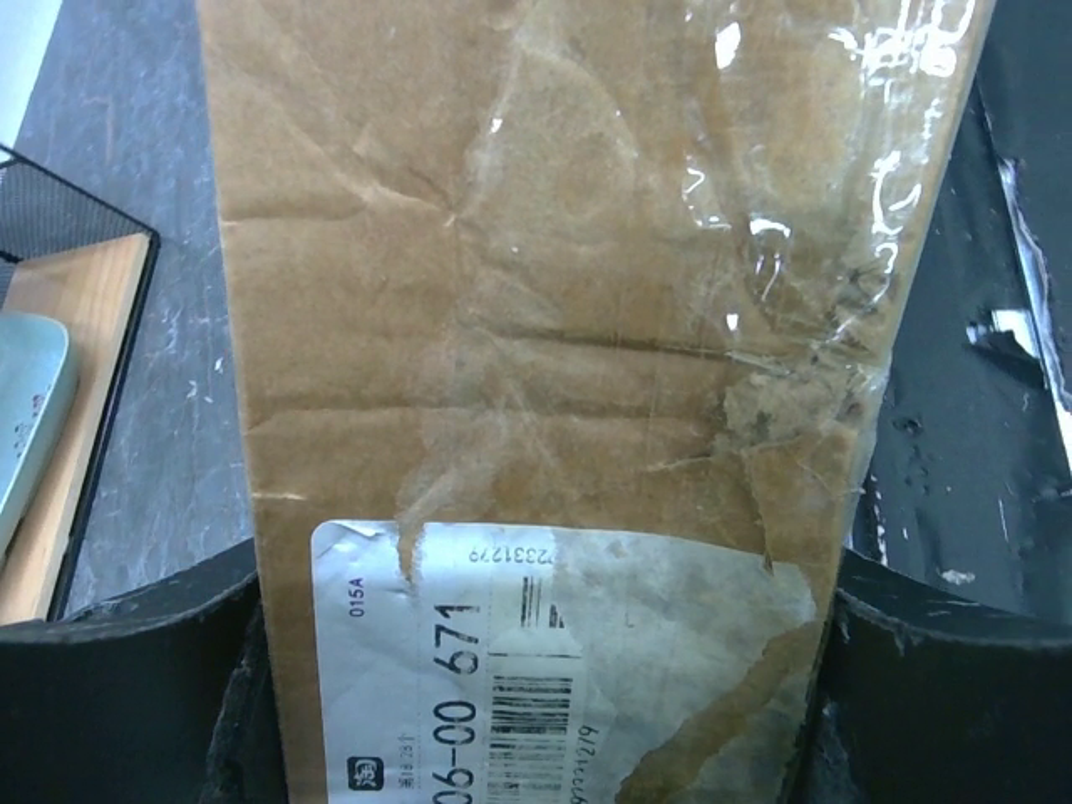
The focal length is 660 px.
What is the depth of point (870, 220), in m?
0.063
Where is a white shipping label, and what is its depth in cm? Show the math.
Position in the image: (541, 654)
Edge pixels: (319, 662), (752, 662)
Apparent size = 752 - 319 = 433 px
Real size ≈ 5.3 cm
Depth = focal length × real size / apparent size = 660 × 5.3 / 433 = 8.1 cm
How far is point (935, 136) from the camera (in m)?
0.061
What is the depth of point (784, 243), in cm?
6.3
